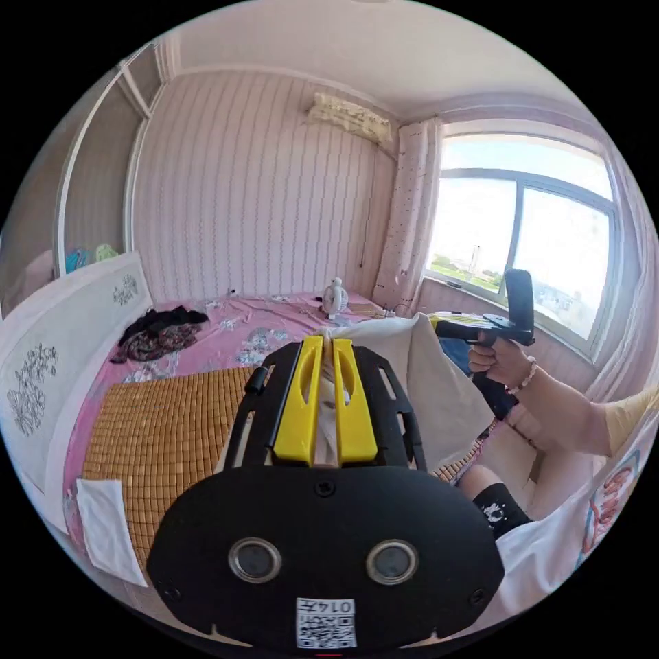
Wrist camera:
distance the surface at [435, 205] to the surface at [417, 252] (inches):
24.0
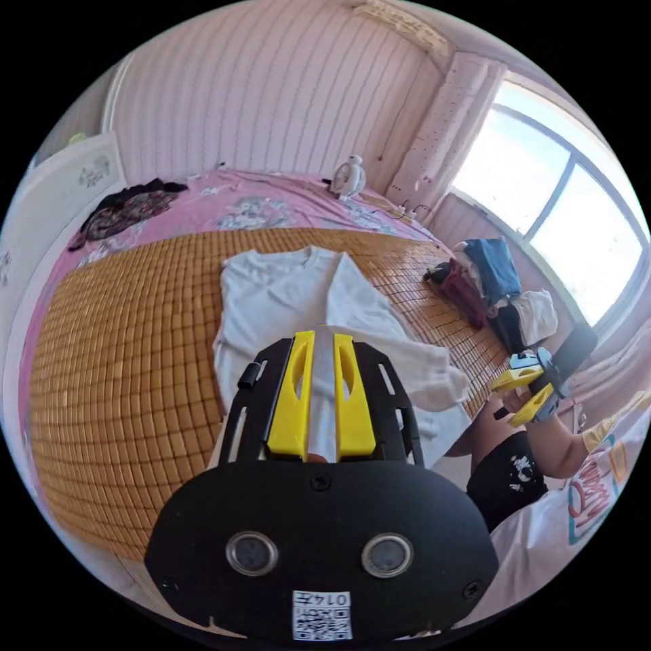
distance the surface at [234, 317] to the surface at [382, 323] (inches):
15.1
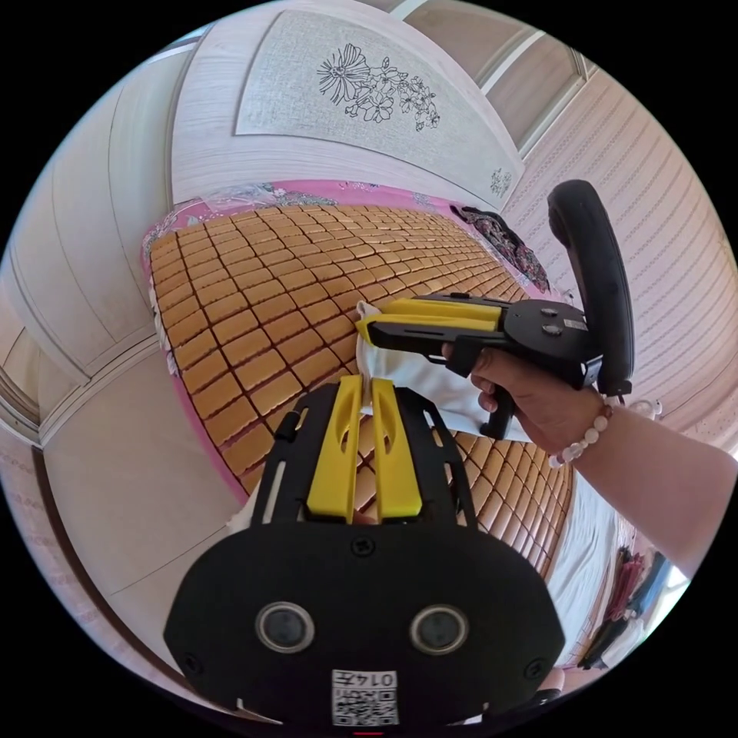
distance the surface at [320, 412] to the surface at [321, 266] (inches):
10.4
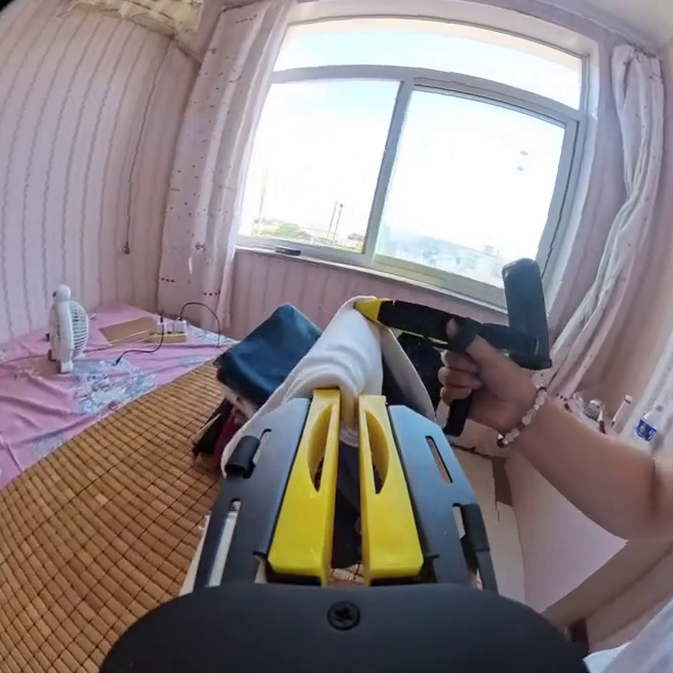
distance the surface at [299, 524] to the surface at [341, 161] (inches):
78.0
